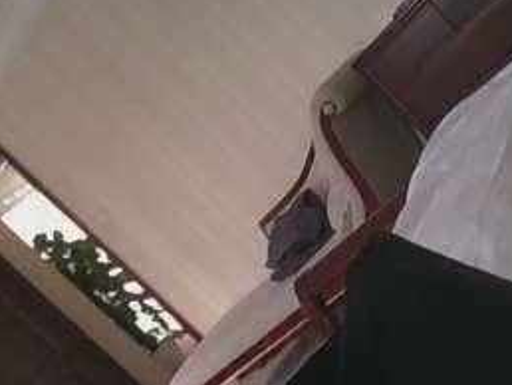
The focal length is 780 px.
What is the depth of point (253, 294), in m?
4.212
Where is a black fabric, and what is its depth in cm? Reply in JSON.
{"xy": [304, 229], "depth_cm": 353.6}
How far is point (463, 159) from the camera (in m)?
1.237
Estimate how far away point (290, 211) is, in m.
3.639
